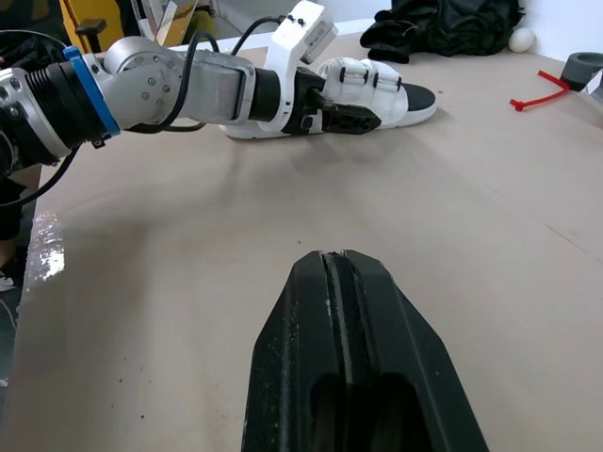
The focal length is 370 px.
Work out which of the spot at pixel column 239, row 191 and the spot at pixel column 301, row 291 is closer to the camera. The spot at pixel column 301, row 291
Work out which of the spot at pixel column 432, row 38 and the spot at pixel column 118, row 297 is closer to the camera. The spot at pixel column 118, row 297
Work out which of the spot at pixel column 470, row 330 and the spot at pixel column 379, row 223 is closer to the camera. The spot at pixel column 470, row 330
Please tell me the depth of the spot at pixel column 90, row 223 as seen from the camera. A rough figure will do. About 13 inches
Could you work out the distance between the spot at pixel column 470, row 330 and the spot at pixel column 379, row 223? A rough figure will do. About 4 inches
